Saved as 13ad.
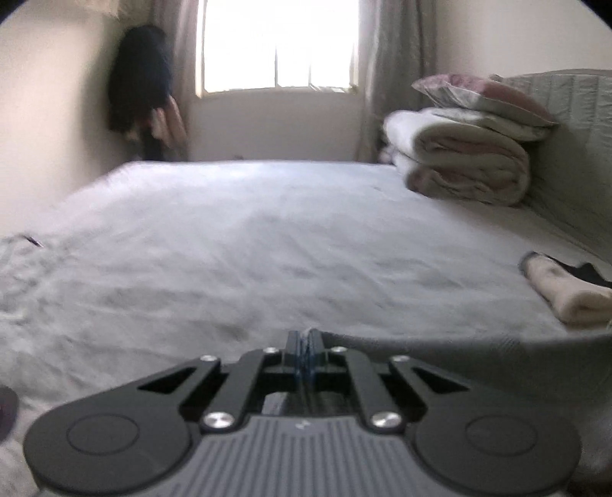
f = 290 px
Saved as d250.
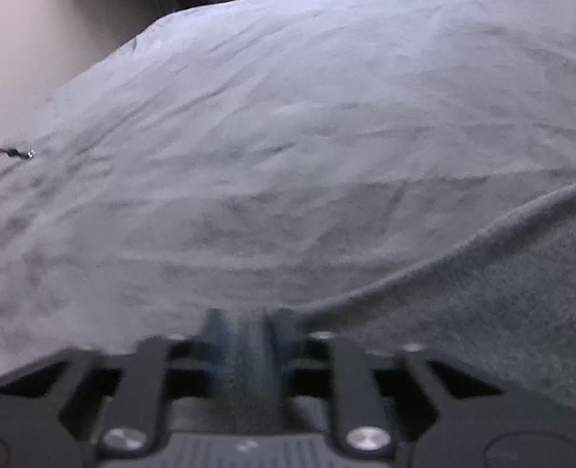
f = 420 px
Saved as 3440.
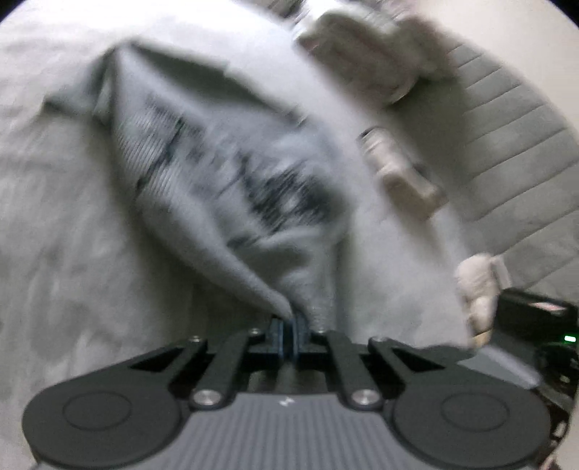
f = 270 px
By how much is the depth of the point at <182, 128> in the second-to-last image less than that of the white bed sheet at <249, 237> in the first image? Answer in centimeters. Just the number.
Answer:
14.7
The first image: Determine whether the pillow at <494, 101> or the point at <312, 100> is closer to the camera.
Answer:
pillow at <494, 101>
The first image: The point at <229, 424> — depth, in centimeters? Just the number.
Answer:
5.6
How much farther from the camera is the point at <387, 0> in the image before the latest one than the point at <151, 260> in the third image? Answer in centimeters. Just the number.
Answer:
43.7
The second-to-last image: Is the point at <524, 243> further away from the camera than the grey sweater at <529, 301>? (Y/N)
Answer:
Y
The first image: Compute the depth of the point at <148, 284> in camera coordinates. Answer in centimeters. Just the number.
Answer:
36.7
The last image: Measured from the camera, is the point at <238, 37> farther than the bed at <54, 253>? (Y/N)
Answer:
Y
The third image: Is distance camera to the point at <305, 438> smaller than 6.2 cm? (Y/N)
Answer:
Y
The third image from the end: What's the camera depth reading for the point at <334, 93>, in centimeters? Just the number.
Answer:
197.0
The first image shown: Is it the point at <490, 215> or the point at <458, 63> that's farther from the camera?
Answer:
point at <458, 63>
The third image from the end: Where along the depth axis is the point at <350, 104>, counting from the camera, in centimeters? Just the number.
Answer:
198.6
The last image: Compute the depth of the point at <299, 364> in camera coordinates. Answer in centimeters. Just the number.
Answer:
9.9
